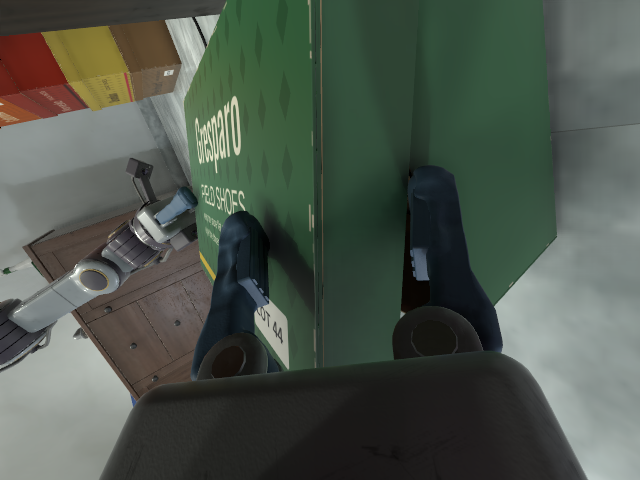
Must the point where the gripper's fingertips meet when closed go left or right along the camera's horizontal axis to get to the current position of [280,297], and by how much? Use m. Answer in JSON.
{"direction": "left", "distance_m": 0.023}

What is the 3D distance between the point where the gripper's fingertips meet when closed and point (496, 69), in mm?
99

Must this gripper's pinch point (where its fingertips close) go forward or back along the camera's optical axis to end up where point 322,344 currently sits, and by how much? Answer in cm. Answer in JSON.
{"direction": "back", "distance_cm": 1.9}

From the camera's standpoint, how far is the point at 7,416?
1756mm

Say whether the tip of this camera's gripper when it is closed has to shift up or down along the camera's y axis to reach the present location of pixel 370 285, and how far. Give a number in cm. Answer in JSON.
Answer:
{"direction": "down", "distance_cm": 3.0}

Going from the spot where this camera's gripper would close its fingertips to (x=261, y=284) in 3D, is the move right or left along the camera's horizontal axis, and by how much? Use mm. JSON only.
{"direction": "left", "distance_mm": 26}

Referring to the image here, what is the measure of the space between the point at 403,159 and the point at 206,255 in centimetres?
27.5

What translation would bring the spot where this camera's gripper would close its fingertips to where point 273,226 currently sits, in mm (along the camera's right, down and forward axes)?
(-26, 6, 2)

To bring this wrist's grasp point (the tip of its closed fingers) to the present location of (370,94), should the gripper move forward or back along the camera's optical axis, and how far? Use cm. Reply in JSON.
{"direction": "back", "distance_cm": 2.9}

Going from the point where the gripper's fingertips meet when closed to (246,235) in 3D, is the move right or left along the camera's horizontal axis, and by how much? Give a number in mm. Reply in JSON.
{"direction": "left", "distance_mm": 34}

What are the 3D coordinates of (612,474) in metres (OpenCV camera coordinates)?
(0.242, 0.194, 0.236)

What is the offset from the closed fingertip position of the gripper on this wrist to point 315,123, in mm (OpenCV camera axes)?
(-7, -23, -37)

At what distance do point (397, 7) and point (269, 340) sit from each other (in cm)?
15.0

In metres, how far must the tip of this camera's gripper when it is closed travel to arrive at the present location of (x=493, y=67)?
0.097

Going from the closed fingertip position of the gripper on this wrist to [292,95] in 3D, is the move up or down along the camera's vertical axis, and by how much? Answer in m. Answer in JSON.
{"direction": "up", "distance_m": 0.035}

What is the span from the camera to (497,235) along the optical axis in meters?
0.156

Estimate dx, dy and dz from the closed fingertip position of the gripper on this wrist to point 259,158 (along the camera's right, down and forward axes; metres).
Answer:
(-0.033, -0.025, 0.007)

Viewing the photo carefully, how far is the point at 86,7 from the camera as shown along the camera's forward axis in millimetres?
308

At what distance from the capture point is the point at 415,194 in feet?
0.326

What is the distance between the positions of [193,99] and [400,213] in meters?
0.254
